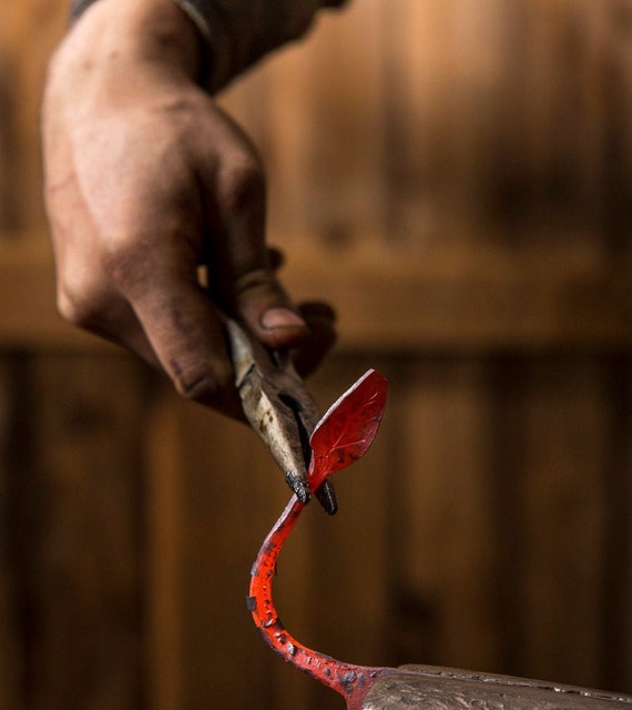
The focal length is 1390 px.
Along its longest axis, how long is the leaf-shaped metal?

Looks like 4.7 centimetres.

I'd like the distance from the camera to the leaf-shaped metal.

The depth is 50.1 centimetres.

